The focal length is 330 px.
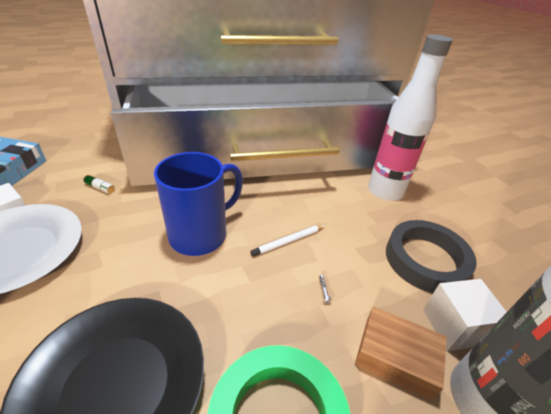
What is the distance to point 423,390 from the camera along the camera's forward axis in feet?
0.967

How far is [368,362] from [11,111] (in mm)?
806

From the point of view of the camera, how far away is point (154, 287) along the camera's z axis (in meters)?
0.372

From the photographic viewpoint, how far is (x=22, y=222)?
426 mm

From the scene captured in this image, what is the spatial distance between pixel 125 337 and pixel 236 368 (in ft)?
0.392

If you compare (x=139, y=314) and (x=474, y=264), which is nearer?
(x=139, y=314)

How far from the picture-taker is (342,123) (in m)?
0.495

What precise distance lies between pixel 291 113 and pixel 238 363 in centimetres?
33.0

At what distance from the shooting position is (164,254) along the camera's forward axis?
0.409m

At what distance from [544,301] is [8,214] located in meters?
0.569

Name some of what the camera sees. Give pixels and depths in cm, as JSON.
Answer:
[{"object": "block", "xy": [463, 312], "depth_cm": 31.5}, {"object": "battery", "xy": [99, 184], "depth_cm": 48.7}, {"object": "bottle", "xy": [409, 123], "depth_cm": 43.9}]

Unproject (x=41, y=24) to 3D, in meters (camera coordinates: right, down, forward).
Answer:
(-0.855, -0.666, 1.191)

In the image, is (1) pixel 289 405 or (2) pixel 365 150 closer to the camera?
(1) pixel 289 405

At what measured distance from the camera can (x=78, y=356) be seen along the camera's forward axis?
303mm

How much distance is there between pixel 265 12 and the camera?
44.4 centimetres

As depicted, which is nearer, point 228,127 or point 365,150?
point 228,127

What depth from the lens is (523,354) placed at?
226 mm

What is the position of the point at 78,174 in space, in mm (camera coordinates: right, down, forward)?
(-317, -51, 523)
